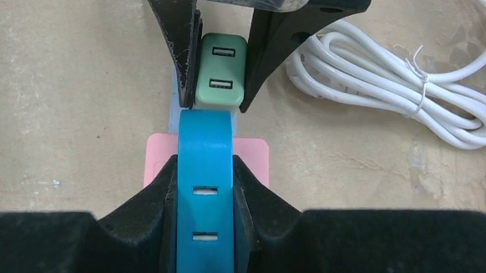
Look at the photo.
Query: I'm aiming for the pink block: left or right from here? Tell me briefly.
Result: Hmm, left.
Query: From where this photo was taken, how far away is the pink block? Give it in meters. Tell me briefly.
Result: It's roughly 0.172 metres from the lens.
